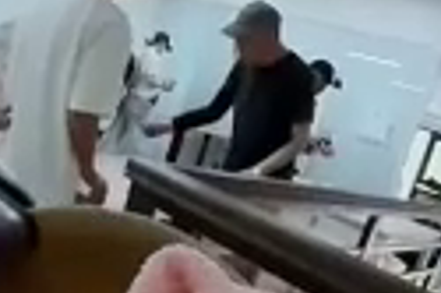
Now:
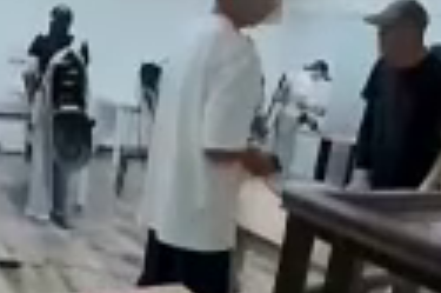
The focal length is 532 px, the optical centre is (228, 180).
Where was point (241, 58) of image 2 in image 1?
[113, 27]
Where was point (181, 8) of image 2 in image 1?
out of view
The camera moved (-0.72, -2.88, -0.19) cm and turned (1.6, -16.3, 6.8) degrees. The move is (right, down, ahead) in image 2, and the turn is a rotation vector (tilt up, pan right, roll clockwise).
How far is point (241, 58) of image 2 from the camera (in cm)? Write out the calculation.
Same point in image 1: (113, 27)
Lens distortion: too large to triangulate
Estimated depth ≈ 154.1 cm
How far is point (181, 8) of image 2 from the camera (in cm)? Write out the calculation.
Same point in image 1: out of view, so can't triangulate
Estimated depth ≈ 689.8 cm
